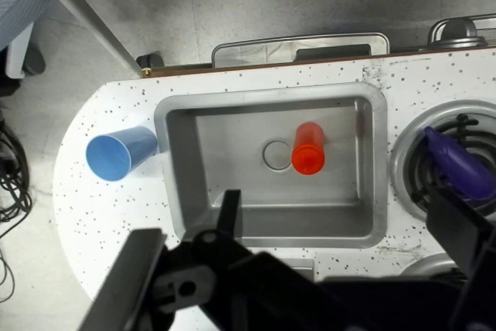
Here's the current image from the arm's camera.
Input: If you edit the photo so the purple toy eggplant and the blue cup trade places, would the purple toy eggplant then be on the right or left of the blue cup?
Output: Left.
Input: Suppose the blue cup stays put and the purple toy eggplant is blown away from it. Would the purple toy eggplant drift to the right in the photo?
Output: Yes.
